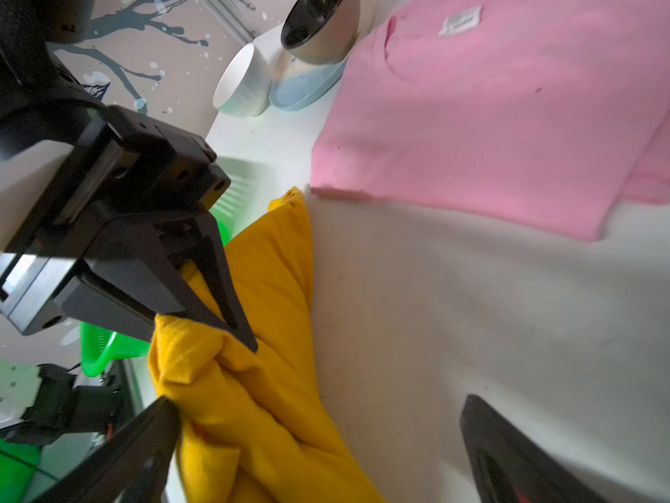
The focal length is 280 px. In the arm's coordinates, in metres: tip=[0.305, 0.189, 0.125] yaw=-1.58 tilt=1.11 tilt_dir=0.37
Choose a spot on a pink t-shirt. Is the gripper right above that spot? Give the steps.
Pink t-shirt: at (508, 119)
Spot straight below the gripper: (431, 417)
Offset right in the image ≈ 0.092 m
Offset up in the image ≈ 0.170 m
Image right, in the arm's axes = (cos(yaw), sin(yaw)) = (cos(-1.58), sin(-1.58)) = (-0.009, -1.000)
Image up, in the arm's axes = (-sin(yaw), cos(yaw)) = (1.000, -0.009)
Move = offset right × image right + offset up × image up = 0.092 × (-0.009, -1.000) + 0.170 × (1.000, -0.009) = (0.169, -0.094) m
Target = tip + move = (0.305, 0.189) + (0.169, -0.094) = (0.474, 0.095) m
Length of the move = √(0.169² + (-0.094)²) = 0.193 m
Lined up (within 0.02 m)? 0.193 ≥ 0.02, so no
